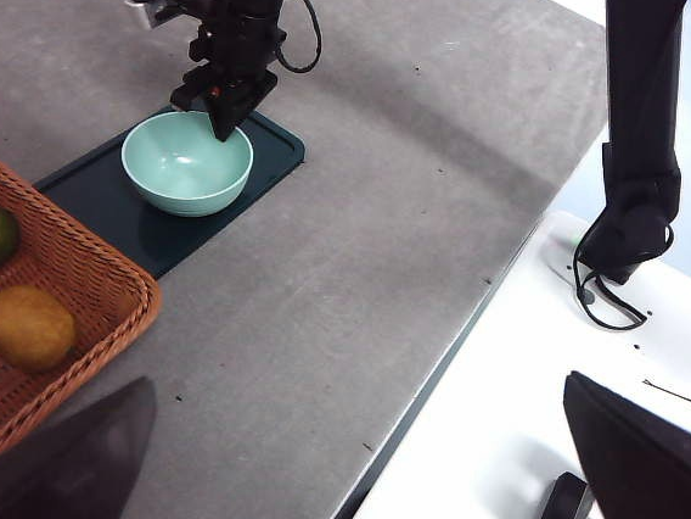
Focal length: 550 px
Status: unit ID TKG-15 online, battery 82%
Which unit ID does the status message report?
TKG-15
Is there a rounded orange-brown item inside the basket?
Yes, a rounded orange-brown item is in the basket.
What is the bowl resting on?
A dark rectangular board
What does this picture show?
A black robot gripper reaches to a mint-green bowl on a dark board, with a brown woven basket nearby on a grey tabletop.
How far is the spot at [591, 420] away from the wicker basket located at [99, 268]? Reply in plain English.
The vector from the spot at [591, 420] to the wicker basket located at [99, 268] has a length of 429 millimetres.
